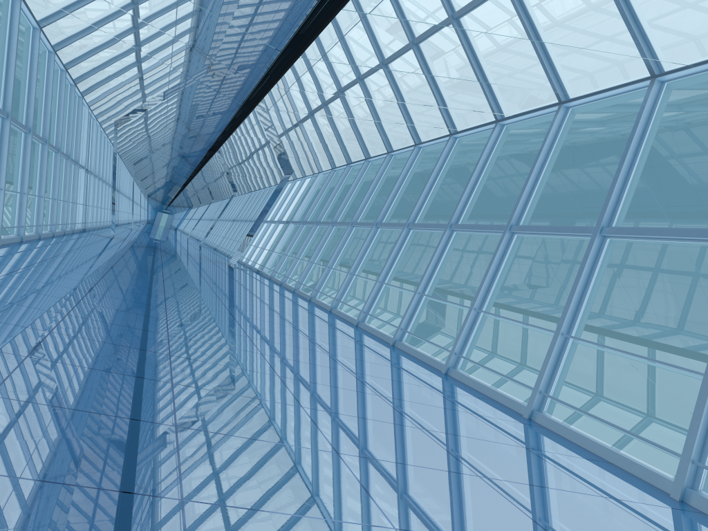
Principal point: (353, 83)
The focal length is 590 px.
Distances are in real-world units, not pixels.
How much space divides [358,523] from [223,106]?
1015 centimetres

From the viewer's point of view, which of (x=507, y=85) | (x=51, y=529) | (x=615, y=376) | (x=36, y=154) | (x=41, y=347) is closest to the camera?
(x=51, y=529)

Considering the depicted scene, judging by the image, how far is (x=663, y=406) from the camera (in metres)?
42.9

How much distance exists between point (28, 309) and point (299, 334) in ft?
13.1

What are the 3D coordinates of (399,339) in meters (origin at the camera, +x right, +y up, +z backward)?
(0.79, -4.46, -10.16)

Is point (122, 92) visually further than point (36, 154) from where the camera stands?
No

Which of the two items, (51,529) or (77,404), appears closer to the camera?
(51,529)

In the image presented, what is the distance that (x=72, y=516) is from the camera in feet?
7.11

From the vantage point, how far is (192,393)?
164 inches

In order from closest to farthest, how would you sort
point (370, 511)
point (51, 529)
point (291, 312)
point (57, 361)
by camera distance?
point (51, 529), point (370, 511), point (57, 361), point (291, 312)

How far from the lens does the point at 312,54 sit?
7.72 meters

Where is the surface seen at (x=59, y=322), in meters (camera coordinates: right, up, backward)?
(-2.71, -2.20, -5.39)

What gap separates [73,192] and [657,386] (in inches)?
1716

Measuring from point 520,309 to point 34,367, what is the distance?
38825 mm

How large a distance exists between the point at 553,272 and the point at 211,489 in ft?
138

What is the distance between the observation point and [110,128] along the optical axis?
23.0m

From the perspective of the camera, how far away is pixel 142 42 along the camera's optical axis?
1053 centimetres

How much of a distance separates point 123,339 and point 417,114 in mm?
7131

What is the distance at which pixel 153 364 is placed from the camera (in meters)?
4.70

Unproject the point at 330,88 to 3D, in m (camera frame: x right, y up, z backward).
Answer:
(-0.39, -0.08, -9.58)

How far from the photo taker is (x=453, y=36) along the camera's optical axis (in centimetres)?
674

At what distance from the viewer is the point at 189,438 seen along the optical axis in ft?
10.7
